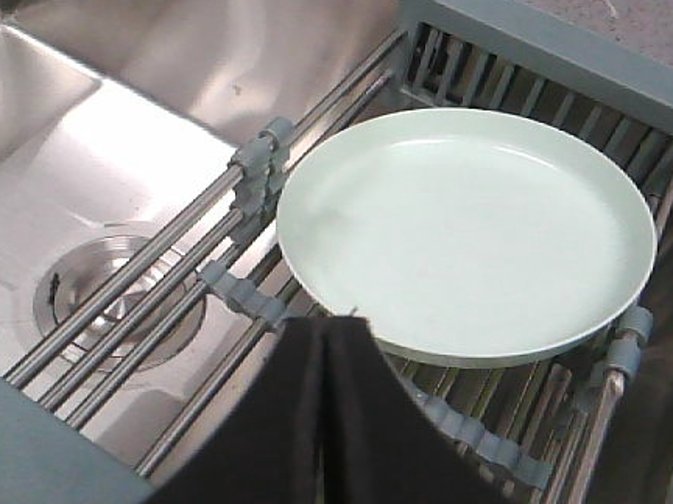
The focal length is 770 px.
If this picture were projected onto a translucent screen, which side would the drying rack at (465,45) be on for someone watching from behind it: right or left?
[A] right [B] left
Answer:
[B]
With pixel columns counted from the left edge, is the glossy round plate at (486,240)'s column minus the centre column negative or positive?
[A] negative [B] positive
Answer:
[B]
